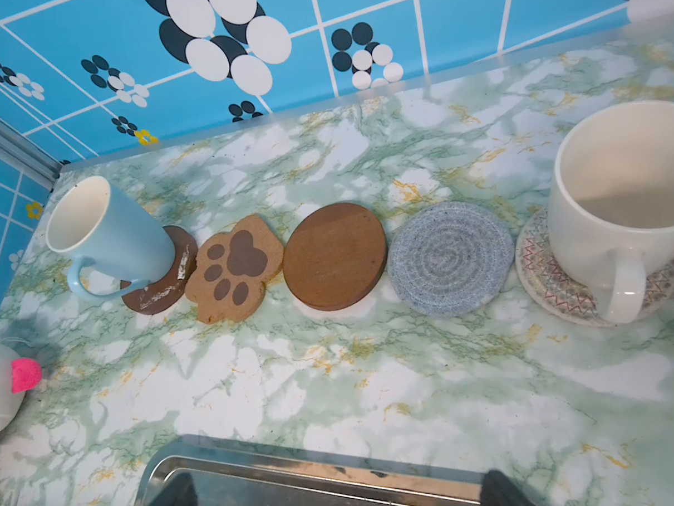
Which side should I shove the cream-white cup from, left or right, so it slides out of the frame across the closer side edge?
left
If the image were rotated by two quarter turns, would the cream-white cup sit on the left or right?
left
